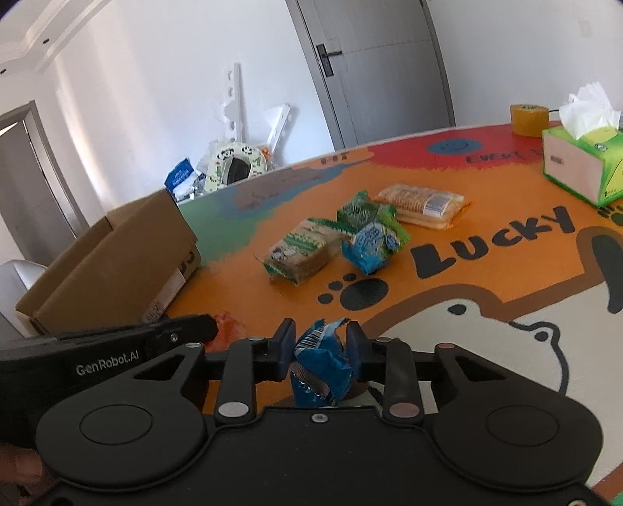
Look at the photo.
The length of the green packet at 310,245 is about 2.9 in.
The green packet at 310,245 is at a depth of 9.8 in.
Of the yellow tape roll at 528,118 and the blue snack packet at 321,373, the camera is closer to the blue snack packet.
